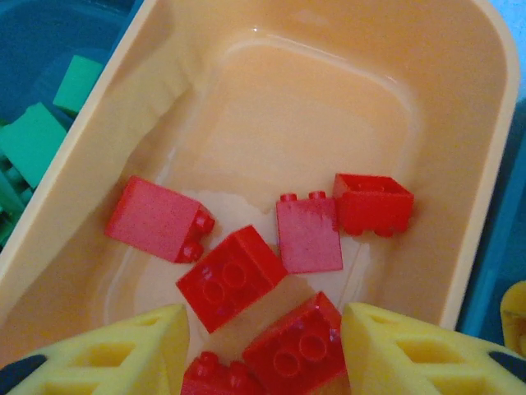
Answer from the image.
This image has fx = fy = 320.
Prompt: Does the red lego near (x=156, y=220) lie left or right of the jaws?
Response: left

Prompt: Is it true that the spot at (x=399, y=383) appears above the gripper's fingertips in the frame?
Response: no

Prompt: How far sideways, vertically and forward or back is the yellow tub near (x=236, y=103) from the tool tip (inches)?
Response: left 0.6, up 1.5, forward 5.4

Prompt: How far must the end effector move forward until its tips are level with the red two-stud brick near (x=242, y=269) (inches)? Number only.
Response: 1.7

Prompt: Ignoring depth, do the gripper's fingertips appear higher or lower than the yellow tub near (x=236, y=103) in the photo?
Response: lower

